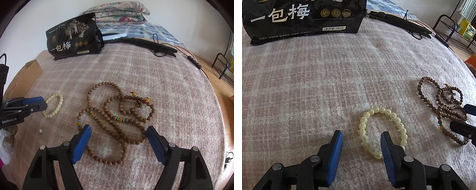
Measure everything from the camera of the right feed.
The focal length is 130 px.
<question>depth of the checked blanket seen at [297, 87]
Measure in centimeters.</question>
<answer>14.5 cm</answer>
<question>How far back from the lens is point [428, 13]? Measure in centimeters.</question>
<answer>147.6 cm</answer>
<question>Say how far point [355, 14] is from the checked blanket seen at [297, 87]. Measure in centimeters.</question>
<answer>17.6 cm</answer>
